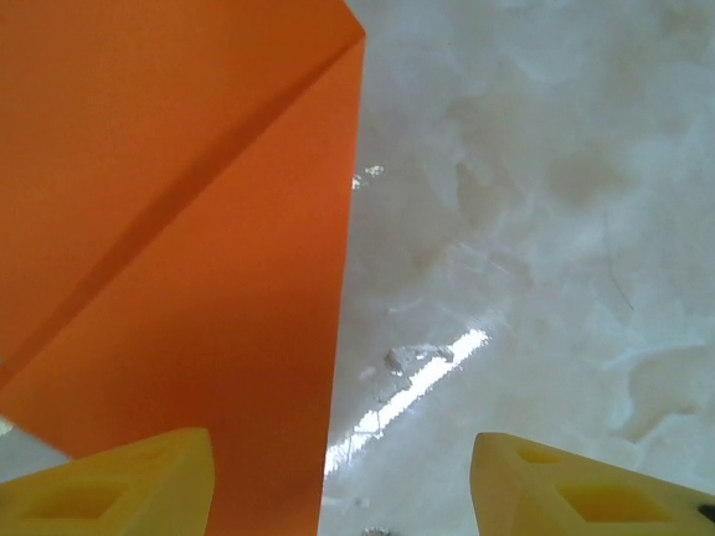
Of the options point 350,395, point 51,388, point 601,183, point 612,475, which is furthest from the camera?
point 601,183

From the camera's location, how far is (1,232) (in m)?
0.12

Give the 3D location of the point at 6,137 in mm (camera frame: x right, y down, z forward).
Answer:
(-85, -32, 115)

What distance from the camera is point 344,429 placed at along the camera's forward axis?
5.51 inches

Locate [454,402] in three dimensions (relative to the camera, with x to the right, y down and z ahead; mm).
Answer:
(30, 41, 150)

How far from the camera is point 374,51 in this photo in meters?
0.14

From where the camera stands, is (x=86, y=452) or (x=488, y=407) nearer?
(x=86, y=452)

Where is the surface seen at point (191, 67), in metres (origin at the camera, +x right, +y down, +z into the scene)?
(-0.044, -0.053, 0.127)

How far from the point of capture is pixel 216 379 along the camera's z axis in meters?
0.13

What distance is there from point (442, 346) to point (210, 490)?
3.19 inches

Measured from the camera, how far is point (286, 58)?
134 millimetres

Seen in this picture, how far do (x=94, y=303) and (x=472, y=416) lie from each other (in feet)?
0.37

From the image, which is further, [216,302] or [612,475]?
[216,302]

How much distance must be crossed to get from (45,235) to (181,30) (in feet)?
0.21

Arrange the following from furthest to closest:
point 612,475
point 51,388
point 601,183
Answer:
point 601,183
point 51,388
point 612,475

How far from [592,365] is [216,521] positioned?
0.13m

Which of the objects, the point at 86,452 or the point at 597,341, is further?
the point at 597,341

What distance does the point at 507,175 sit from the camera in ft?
0.51

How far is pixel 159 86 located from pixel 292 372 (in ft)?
0.27

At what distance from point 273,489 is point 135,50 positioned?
12.2cm

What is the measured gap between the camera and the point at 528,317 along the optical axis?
15.7cm

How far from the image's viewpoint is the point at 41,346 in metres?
0.12

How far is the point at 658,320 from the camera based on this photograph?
0.564ft
